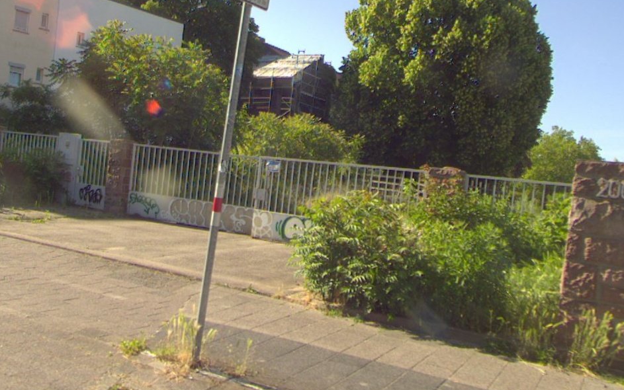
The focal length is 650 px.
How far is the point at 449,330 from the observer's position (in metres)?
6.65

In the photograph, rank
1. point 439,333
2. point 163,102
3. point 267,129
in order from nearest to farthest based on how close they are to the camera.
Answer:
point 439,333
point 163,102
point 267,129

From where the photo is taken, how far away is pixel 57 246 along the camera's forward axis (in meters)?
9.04

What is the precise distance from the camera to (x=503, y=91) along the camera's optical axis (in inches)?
1840

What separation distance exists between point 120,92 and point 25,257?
12254mm

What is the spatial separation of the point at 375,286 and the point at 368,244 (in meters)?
0.44

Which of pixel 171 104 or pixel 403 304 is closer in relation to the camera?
pixel 403 304

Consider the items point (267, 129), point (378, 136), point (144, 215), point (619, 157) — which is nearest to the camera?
point (619, 157)

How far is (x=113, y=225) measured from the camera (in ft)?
41.5

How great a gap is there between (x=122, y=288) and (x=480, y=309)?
3.79 metres

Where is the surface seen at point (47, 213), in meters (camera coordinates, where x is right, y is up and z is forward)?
(-5.45, -0.38, 12.90)

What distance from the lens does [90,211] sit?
47.8 ft

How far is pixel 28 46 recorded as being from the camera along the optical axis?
42.5 metres

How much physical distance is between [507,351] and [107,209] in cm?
1047

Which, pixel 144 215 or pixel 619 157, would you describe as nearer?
pixel 619 157

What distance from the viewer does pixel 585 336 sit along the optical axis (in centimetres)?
611

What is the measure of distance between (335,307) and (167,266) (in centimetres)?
266

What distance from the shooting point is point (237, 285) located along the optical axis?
792 cm

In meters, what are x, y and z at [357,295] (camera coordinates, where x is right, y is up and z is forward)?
(0.47, -1.02, 7.03)

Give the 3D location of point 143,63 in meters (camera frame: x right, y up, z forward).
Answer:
(-5.07, 3.81, 19.17)

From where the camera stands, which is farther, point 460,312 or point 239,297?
point 239,297

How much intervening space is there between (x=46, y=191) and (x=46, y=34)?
32.7m

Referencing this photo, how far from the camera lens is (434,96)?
47.9m
